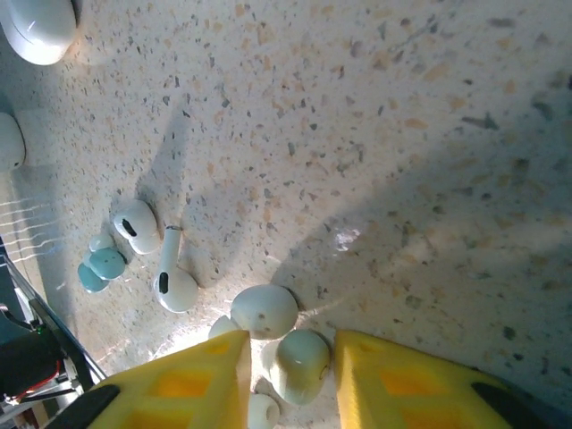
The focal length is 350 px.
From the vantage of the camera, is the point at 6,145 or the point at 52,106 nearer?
the point at 52,106

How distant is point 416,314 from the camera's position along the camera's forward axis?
0.244ft

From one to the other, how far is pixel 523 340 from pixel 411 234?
26 mm

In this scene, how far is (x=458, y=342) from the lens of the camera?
0.228ft

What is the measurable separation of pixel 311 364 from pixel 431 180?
0.056 m

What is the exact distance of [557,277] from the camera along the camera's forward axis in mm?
55

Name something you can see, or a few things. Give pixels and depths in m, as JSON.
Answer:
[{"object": "pale teal earbud", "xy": [300, 365], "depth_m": 0.090}, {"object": "white earbud", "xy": [264, 310], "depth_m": 0.095}]

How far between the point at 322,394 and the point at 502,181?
81mm

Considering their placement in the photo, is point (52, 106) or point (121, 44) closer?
point (121, 44)

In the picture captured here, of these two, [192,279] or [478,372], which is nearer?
[478,372]

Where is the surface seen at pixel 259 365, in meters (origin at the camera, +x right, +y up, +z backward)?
(-0.010, -0.052, -0.123)

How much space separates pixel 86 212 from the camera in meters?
0.215

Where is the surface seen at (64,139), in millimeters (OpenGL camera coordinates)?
(-130, 46, -203)

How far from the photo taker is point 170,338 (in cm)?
17.8

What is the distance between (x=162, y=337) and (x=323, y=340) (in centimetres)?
12.1

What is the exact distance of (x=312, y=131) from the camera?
0.260 ft

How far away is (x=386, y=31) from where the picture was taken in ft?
0.202

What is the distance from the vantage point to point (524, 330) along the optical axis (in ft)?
0.198
